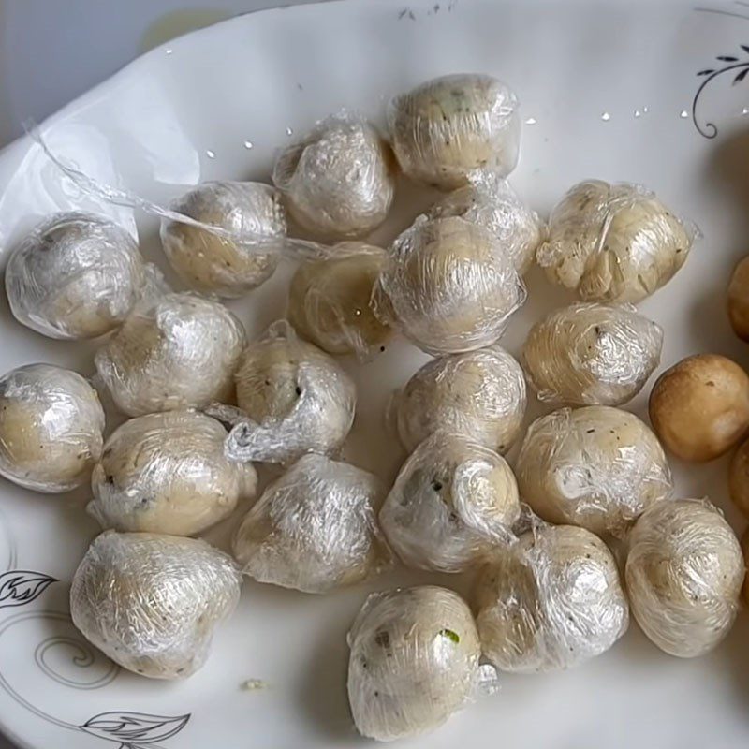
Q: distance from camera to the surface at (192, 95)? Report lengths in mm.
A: Looks like 450 millimetres.
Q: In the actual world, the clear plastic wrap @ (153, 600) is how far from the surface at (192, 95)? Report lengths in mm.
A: It comes to 148 millimetres.
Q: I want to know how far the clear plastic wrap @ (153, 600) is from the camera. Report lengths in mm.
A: The camera is 381 millimetres from the clear plastic wrap @ (153, 600).
